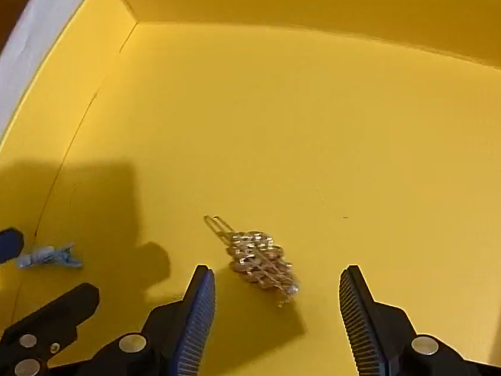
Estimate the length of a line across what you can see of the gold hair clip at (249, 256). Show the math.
Physical span: about 2.3 cm
Opposite edges: (237, 274), (266, 234)
Apparent span = sqrt((266 - 237)^2 + (274 - 234)^2) = 49 px
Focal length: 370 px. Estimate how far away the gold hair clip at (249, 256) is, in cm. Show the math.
Distance from the camera = focal length * physical span / apparent span = 370 * 2.3 / 49 = 17.4 cm
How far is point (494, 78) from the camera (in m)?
0.18
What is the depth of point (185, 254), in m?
0.18
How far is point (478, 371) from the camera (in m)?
0.07
